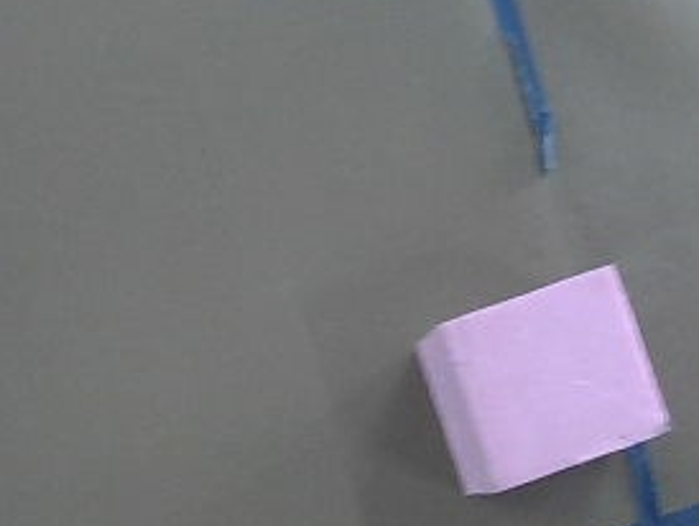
the pink block seen at (544, 386) - width	75 millimetres
